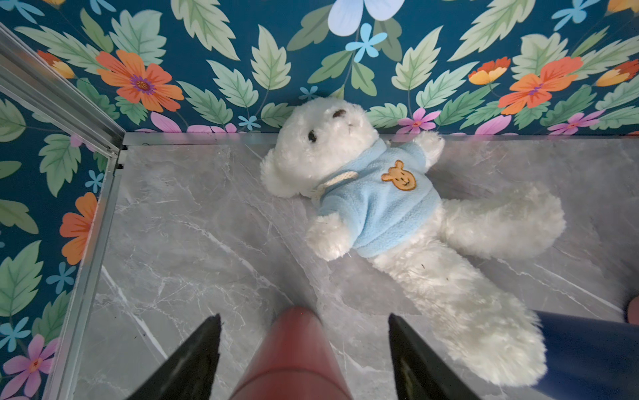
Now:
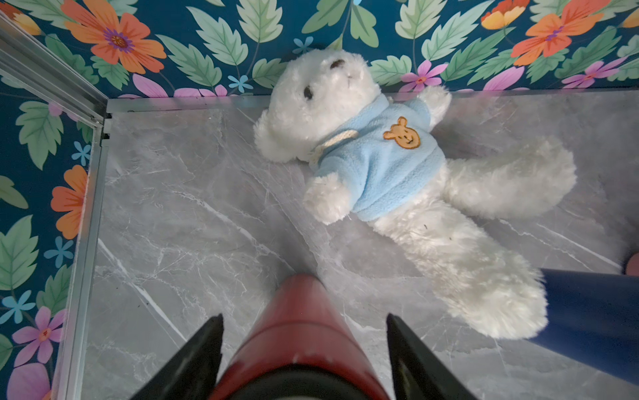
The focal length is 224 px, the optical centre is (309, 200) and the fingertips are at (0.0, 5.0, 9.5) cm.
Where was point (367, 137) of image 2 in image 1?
[366, 179]
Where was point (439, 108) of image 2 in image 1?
[433, 152]
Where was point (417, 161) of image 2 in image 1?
[414, 202]
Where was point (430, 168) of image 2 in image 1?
[426, 209]
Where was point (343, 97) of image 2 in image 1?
[344, 142]
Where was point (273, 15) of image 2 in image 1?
[283, 68]
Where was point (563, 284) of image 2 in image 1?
[561, 331]
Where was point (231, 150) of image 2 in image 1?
[238, 183]
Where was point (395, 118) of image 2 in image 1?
[392, 161]
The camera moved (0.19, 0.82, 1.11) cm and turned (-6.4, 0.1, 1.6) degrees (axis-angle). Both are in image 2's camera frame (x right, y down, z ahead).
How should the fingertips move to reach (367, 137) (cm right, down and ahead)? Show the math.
In image 1: (366, 179)
Lens distortion: small, but non-square pixels can throw off triangulation
Depth: about 20.0 cm
Right of the camera: about 5.3 cm
Down from the camera: about -5.3 cm
Offset = (right, down, depth) - fingertips = (5.3, -5.3, 20.0) - (0.0, 5.0, 9.5) = (5.3, -10.3, 10.5) cm
Would the fingertips close on that exact spot? no
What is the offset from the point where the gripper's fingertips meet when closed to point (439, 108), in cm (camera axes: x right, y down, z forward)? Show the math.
In image 1: (433, 152)
Lens distortion: small, but non-square pixels can throw off triangulation
Depth: about 25.5 cm
Right of the camera: about 15.0 cm
Down from the camera: about -9.9 cm
Offset = (right, down, depth) - fingertips = (15.0, -9.9, 25.5) - (0.0, 5.0, 9.5) = (15.0, -14.9, 16.0) cm
Would the fingertips close on that exact spot? no
